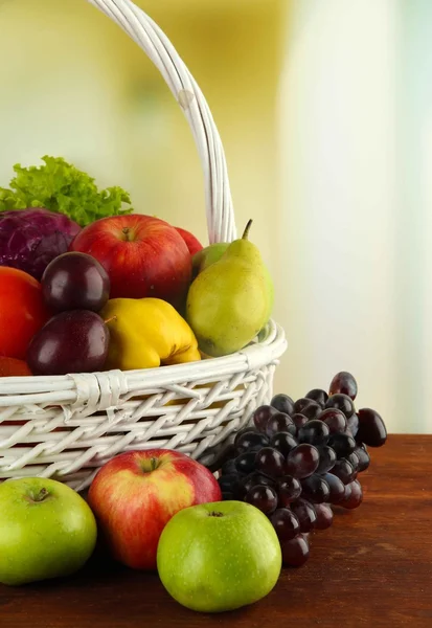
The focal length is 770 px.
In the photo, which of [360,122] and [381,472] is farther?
[360,122]

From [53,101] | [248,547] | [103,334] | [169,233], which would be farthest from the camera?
[53,101]

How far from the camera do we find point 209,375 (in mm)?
777

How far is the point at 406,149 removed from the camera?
224 centimetres

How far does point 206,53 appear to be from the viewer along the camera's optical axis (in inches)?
88.2

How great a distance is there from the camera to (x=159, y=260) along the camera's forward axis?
92cm

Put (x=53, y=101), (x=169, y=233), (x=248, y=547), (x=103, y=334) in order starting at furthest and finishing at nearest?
1. (x=53, y=101)
2. (x=169, y=233)
3. (x=103, y=334)
4. (x=248, y=547)

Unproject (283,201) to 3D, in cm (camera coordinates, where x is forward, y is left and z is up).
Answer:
(226, -20, 33)

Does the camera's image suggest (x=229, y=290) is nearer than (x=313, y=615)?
No

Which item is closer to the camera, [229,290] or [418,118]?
[229,290]

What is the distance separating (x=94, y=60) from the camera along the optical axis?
217cm

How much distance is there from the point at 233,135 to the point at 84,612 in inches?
70.6

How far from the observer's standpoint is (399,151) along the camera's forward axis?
2240 mm

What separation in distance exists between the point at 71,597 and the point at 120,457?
0.13 m

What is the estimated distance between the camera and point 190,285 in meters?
0.94

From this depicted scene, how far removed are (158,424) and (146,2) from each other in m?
1.78

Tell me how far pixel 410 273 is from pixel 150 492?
1.70 metres

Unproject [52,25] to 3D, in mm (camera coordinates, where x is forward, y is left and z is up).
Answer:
(2158, 460, 813)

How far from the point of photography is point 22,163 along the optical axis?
7.18ft

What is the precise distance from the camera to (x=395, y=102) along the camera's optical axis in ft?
7.36

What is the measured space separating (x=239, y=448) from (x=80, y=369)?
19cm

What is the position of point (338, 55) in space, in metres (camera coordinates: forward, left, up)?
(2.25, -0.36, 0.76)

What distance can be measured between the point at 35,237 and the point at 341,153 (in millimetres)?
1440
